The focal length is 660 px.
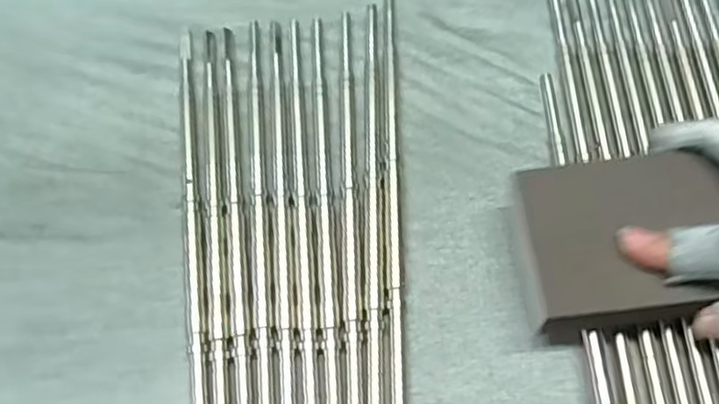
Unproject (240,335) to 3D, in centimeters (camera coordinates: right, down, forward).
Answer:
(-5.3, 6.0, 29.3)

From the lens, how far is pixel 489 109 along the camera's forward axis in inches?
13.34

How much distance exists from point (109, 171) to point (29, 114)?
58 millimetres

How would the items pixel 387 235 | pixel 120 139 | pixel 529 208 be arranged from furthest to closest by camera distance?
pixel 120 139
pixel 387 235
pixel 529 208

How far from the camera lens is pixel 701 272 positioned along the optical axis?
24.2 centimetres

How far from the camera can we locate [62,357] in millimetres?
303

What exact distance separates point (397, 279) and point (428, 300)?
18 millimetres

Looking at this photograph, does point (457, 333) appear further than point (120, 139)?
No

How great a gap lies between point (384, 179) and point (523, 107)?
0.273 feet

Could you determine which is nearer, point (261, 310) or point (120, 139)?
point (261, 310)

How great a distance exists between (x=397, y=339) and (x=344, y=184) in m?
0.081

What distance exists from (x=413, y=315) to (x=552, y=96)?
0.137m

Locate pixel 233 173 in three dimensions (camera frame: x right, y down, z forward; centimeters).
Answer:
(-6.2, -1.4, 33.1)

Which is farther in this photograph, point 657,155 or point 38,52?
point 38,52

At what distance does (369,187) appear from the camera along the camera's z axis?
320 mm

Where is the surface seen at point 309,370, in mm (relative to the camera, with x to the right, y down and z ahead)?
(-22, 74, 285)

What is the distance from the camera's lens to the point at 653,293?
0.255 metres

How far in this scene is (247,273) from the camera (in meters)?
0.305

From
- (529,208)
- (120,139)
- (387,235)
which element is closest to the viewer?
(529,208)

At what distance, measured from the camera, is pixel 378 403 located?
27.6 centimetres

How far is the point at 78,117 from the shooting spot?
35.3 cm

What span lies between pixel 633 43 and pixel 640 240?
0.138 metres

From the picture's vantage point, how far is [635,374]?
0.274m
